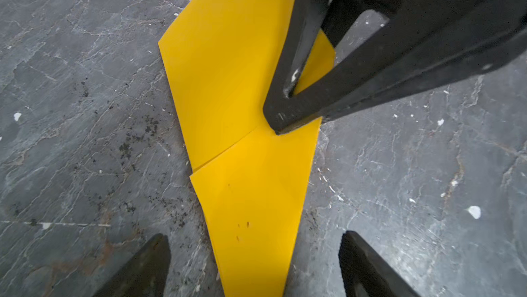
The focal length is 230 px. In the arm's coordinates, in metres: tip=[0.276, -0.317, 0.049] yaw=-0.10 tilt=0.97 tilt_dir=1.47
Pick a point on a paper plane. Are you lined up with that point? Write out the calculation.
Paper plane: pixel (239, 85)
Spot straight below the gripper: (252, 250)
Offset right in the image ≈ -0.006 m
Offset up in the image ≈ 0.074 m
Image right, in the arm's axes = (cos(yaw), sin(yaw)) = (cos(-0.10), sin(-0.10)) = (0.995, -0.100)
Image up, in the arm's axes = (-sin(yaw), cos(yaw)) = (0.100, 0.995)
Move = offset right × image right + offset up × image up = -0.006 × (0.995, -0.100) + 0.074 × (0.100, 0.995) = (0.001, 0.074) m
Goal = tip + move = (0.276, -0.317) + (0.001, 0.074) = (0.277, -0.243) m
Distance to move = √(0.001² + 0.074²) = 0.074 m
Lined up (within 0.02 m)? 0.074 ≥ 0.02, so no
